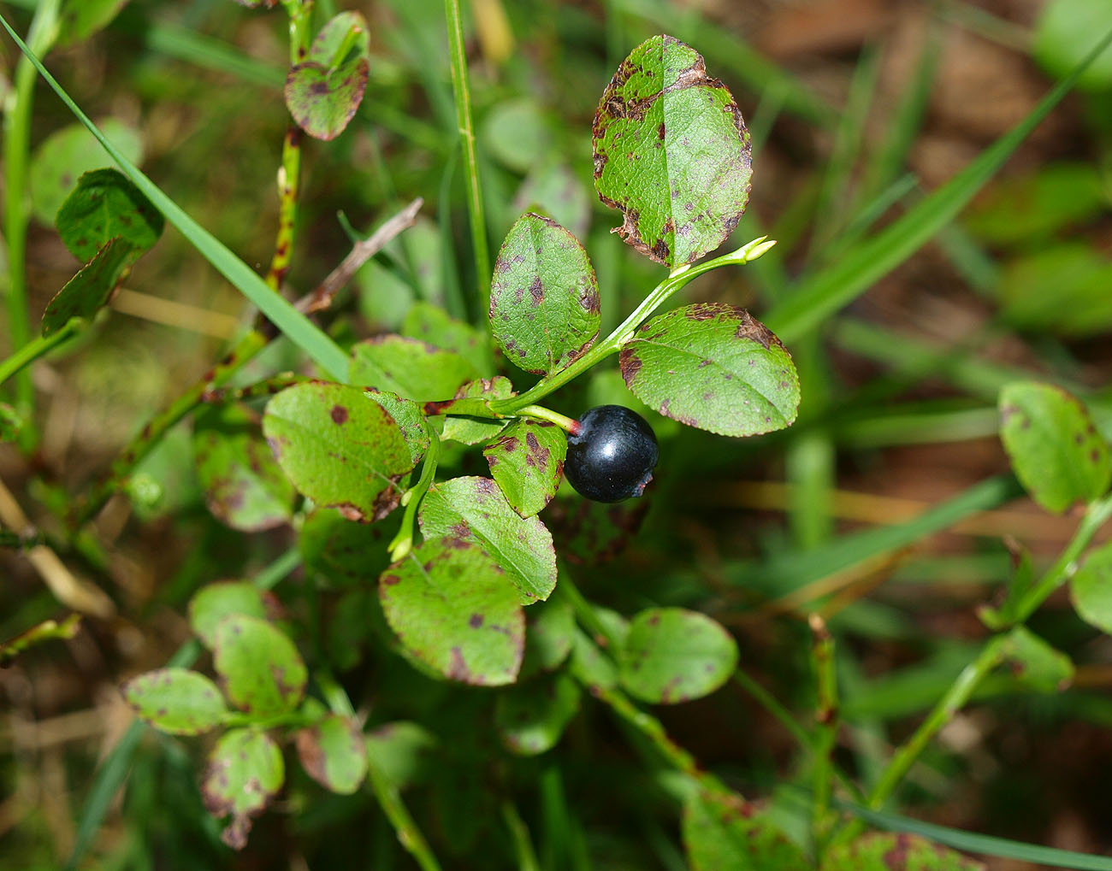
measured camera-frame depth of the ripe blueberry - 0.11 m.
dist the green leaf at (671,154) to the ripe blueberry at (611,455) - 0.03 m.
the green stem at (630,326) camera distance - 0.12 m.
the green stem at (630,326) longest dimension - 0.03 m.
